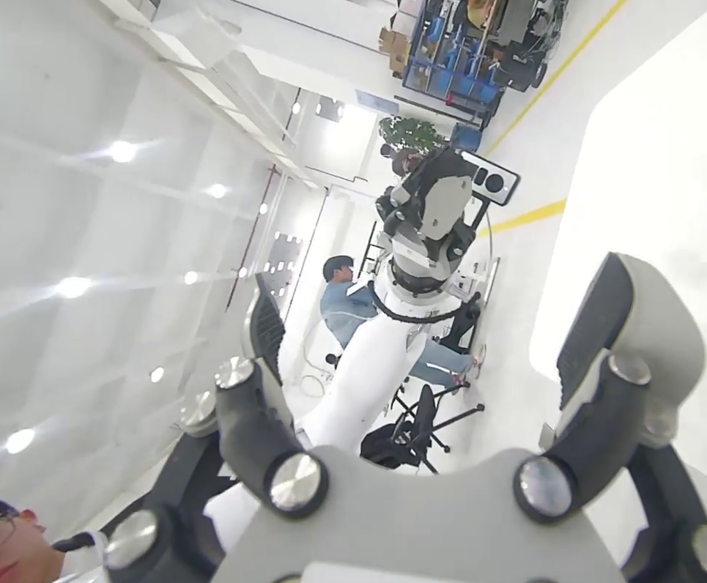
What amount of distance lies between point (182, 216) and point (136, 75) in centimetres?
193.6

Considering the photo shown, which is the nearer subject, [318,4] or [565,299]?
[565,299]

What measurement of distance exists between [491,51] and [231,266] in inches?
227.69

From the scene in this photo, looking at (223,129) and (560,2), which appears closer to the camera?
(560,2)

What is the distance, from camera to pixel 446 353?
293.2 centimetres

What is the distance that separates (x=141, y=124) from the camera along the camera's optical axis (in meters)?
4.717

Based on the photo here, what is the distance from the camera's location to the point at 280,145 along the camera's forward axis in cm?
636.9

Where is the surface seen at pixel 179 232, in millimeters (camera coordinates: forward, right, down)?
(5718, -2604, -982)

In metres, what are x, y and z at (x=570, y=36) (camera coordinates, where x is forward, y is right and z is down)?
(2.429, 2.012, -2.397)

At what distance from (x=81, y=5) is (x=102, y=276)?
3053 millimetres

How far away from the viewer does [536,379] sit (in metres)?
1.766

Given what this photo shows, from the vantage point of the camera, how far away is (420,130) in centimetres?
530.5

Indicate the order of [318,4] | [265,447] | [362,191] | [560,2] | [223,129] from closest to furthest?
1. [265,447]
2. [560,2]
3. [318,4]
4. [223,129]
5. [362,191]

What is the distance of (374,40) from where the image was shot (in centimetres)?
439.1

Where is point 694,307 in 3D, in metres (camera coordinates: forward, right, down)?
(0.281, 0.362, 0.020)

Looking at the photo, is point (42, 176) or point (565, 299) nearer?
point (565, 299)

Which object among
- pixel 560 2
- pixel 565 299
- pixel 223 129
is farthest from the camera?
pixel 223 129

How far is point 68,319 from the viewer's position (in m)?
4.824

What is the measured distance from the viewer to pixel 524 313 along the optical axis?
2124 mm

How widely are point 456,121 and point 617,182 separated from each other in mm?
5323

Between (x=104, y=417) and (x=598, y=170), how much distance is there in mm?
6610

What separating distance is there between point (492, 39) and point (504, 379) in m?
3.695

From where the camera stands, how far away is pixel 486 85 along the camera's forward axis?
4018mm
